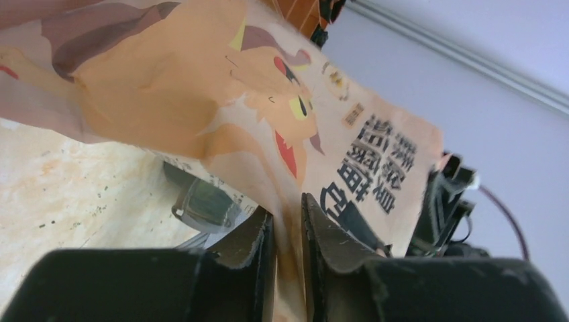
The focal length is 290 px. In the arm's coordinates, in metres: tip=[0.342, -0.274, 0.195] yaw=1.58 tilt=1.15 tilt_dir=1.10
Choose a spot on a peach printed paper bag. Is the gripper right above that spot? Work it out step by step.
Peach printed paper bag: at (160, 85)
Going straight down, the gripper lands at: (15, 59)
Gap right in the image ≈ 0.019 m
Gap up in the image ≈ 0.018 m, after correcting for the viewing angle (in raw pixels, the point is below the landing spot)
Image right, in the arm's axes = (cos(yaw), sin(yaw)) = (cos(1.58), sin(1.58)) = (-0.009, 1.000)
Image up, in the arm's axes = (-sin(yaw), cos(yaw)) = (-1.000, -0.009)
Move = gap right × image right + gap up × image up = 0.019 × (-0.009, 1.000) + 0.018 × (-1.000, -0.009) = (-0.018, 0.019) m
New position = tip + move = (0.342, -0.274) + (-0.018, 0.019) = (0.324, -0.255) m
Distance to move = √((-0.018)² + 0.019²) = 0.026 m
Lined up (within 0.02 m)? 0.026 ≥ 0.02, so no
